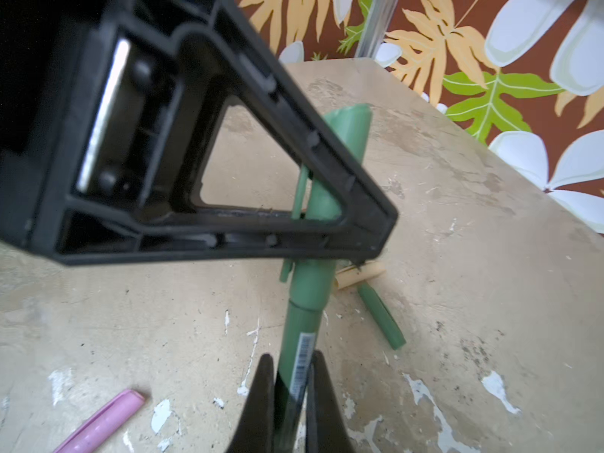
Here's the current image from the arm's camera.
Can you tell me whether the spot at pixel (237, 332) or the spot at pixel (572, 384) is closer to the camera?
The spot at pixel (237, 332)
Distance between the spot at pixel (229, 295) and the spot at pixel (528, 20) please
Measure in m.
0.584 meters
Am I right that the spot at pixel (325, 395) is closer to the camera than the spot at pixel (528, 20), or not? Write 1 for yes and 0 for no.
1
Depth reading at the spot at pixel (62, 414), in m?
0.157 meters
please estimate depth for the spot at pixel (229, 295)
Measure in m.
0.227 meters
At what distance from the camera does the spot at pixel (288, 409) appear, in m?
0.068 meters
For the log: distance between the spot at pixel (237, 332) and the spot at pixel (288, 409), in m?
0.156 meters
